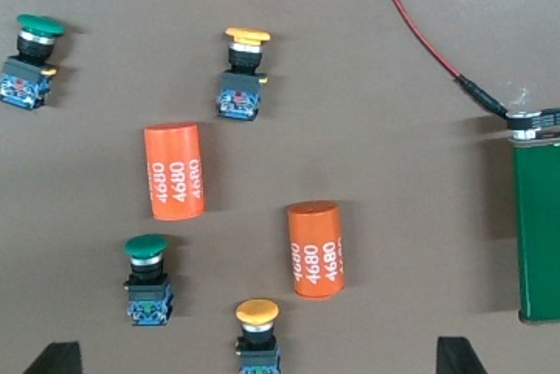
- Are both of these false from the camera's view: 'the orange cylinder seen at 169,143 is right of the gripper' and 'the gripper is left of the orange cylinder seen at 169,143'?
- Yes
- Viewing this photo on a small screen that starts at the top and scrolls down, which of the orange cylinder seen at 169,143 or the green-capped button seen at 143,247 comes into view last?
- The green-capped button
